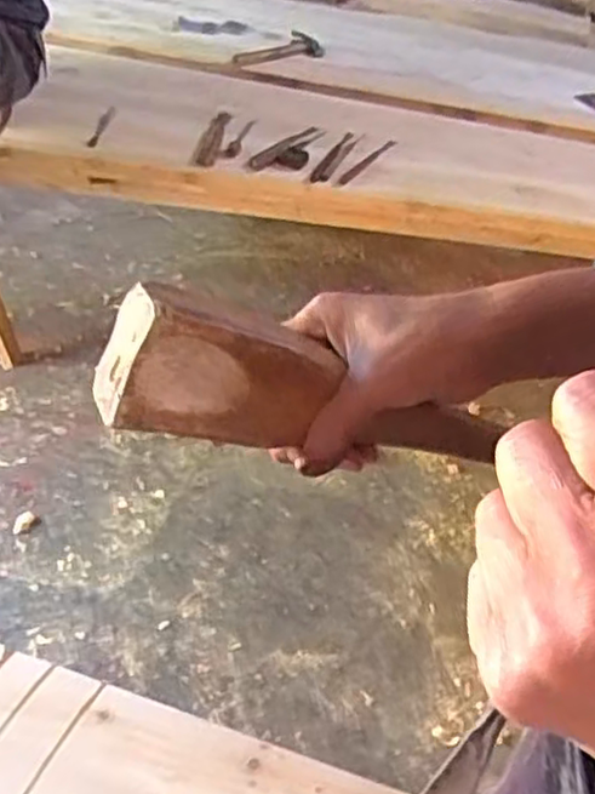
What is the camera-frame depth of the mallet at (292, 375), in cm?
44.5
